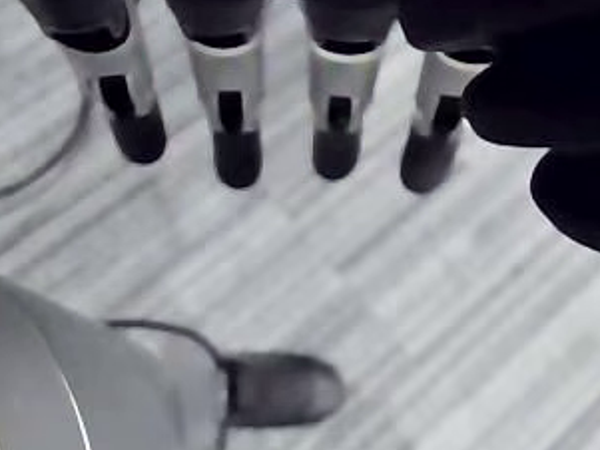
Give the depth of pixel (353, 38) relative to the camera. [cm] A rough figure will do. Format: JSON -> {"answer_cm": 13}
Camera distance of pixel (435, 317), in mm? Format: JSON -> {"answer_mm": 592}
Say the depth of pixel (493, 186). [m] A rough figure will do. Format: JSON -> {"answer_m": 0.65}
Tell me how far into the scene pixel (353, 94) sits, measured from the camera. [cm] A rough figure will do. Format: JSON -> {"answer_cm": 15}
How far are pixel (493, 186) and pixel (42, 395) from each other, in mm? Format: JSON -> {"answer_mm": 585}
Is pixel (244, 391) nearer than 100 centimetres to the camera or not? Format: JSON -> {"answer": true}
